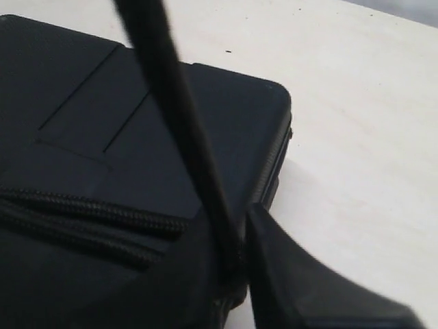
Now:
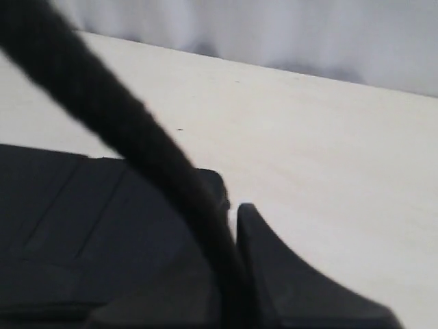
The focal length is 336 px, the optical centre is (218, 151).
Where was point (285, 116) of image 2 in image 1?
[352, 53]
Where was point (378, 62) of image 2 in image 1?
out of view
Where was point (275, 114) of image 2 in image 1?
[340, 49]
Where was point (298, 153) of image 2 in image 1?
[364, 94]
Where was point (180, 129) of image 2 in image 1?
[228, 51]
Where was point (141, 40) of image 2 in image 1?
out of view
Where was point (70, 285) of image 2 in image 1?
[93, 180]
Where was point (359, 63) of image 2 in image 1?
out of view
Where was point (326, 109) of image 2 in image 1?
[402, 51]
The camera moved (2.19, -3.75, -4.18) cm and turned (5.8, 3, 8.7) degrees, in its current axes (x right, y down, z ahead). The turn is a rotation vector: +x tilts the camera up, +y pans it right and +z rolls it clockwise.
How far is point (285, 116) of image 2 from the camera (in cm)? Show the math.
Match in image 1: (352, 53)
Lens distortion: small
With the camera's turn undone = (352, 53) rotated by (-5.8, -3, -8.7) degrees = (316, 73)
Shift in y = 73 - 116 = -43 px
Pixels from centre = 73 - 151 = -78 px
Depth = (focal length · move down - pixels from centre · move ahead) / shift = (336 · (-3.75) - (-78) · (-4.18)) / (-43) = (-1260 - 326.04) / (-43) = -1586.04 / (-43) = 36.9 cm
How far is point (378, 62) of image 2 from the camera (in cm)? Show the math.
Match in image 1: out of view, so can't triangulate
Depth ≈ 38.9 cm
